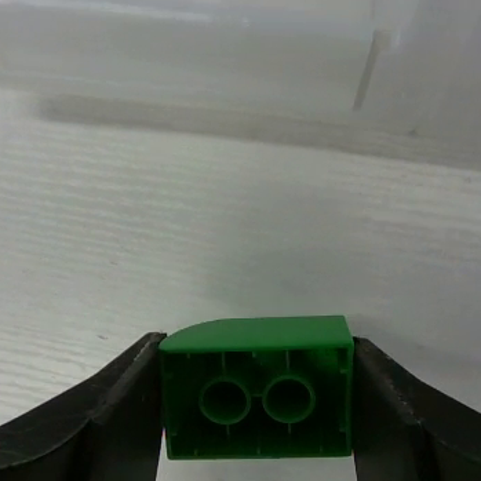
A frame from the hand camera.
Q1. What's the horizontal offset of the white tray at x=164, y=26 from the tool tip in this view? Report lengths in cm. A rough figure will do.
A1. left 2 cm

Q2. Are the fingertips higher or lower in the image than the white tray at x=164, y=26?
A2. lower

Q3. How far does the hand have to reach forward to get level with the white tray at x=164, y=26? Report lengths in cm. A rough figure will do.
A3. 3 cm

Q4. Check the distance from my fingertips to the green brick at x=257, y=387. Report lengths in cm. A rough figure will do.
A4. 1 cm

